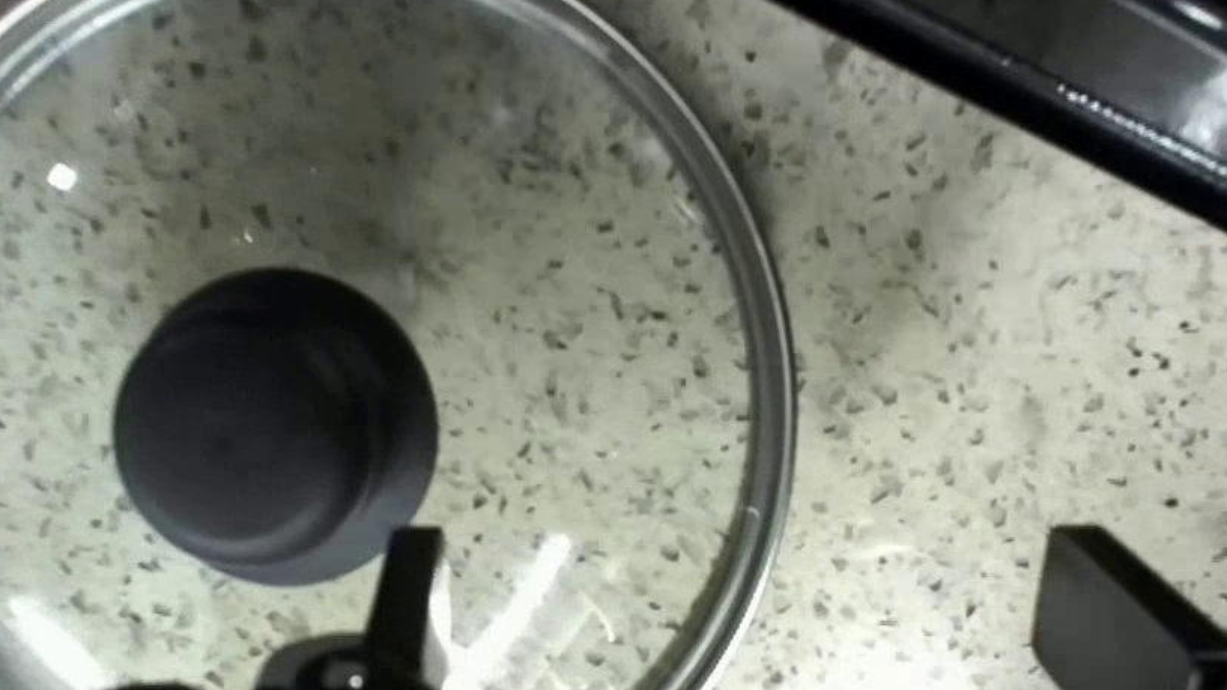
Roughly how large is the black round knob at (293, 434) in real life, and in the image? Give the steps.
Real span ≈ 5.3 cm
Endpoints: (144, 345), (415, 507)
Span in the image = √((415 − 144)² + (507 − 345)²) = 316 px
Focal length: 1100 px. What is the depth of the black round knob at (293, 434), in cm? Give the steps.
Depth = focal length × real span / span in the image = 1100 × 5.3 / 316 = 18.4 cm
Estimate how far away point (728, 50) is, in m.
0.22
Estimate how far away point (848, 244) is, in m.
0.22
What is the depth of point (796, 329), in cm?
22.5
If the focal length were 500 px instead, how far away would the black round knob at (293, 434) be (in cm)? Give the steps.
Depth = focal length × real span / span in the image = 500 × 5.3 / 316 = 8.4 cm
